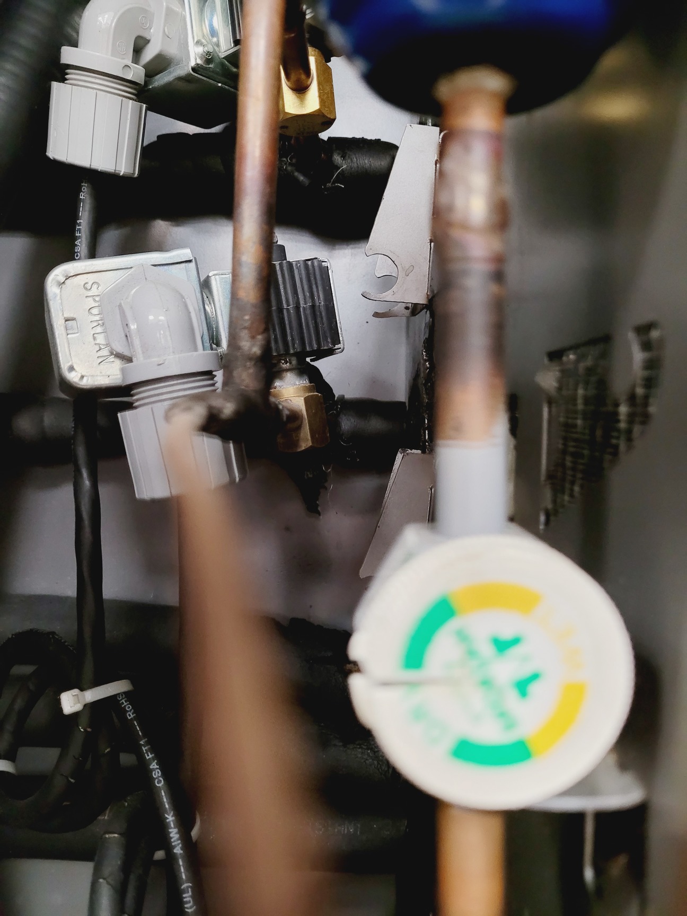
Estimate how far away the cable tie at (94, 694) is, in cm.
20.0
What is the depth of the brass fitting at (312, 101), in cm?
25.2
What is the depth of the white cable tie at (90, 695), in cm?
20.0
